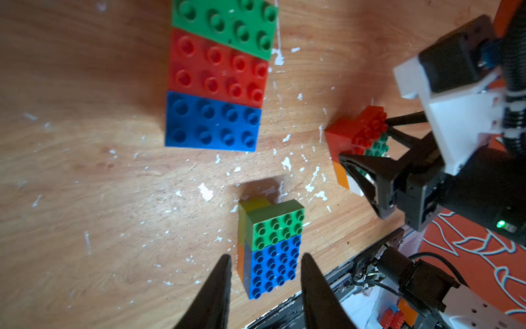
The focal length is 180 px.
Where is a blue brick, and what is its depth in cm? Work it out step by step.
Position in the image: (205, 124)
Endpoints: (166, 118), (259, 125)
Span in the image = √((259 - 166)² + (125 - 118)²) = 93 px
True span ≈ 6.1 cm
Depth = focal length · true span / span in the image = 180 · 6.1 / 93 = 11.8 cm
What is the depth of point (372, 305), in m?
0.59
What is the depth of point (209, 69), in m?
0.12
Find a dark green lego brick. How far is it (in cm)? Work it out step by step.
Position in the image: (274, 222)
Endpoints: (246, 232), (304, 218)
Span in the image = √((304 - 246)² + (232 - 218)²) = 60 px
True span ≈ 6.4 cm
Depth = focal length · true span / span in the image = 180 · 6.4 / 60 = 19.2 cm
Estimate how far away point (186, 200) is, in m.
0.17
